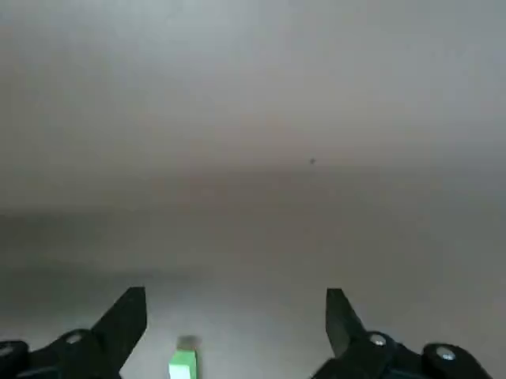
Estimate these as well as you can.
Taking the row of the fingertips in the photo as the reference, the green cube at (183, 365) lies below it.
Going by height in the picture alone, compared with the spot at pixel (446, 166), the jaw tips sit lower.
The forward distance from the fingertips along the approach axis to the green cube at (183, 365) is 4.7 in.
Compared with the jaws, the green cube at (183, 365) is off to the left.
